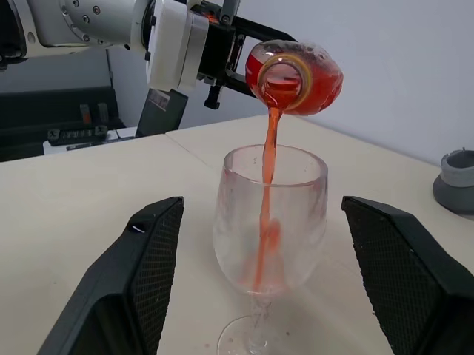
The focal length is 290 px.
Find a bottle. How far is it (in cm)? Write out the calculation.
Pixel: (293, 77)
Opposite edges: (288, 113), (299, 42)
Size in the image = sqrt((299 - 288)^2 + (113 - 42)^2) = 72 px
Actual size: about 4.2 cm
Distance from the camera = focal length * actual size / size in the image = 290 * 4.2 / 72 = 16.9 cm
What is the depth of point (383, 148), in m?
0.677
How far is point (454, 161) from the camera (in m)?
0.445
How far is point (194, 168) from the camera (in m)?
0.563
